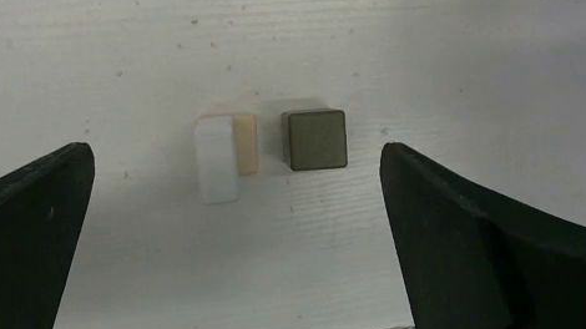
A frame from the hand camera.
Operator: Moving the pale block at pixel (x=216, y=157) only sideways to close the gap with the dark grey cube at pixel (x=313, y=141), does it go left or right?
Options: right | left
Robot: right
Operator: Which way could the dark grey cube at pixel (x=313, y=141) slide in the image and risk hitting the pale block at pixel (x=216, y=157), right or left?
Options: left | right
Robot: left
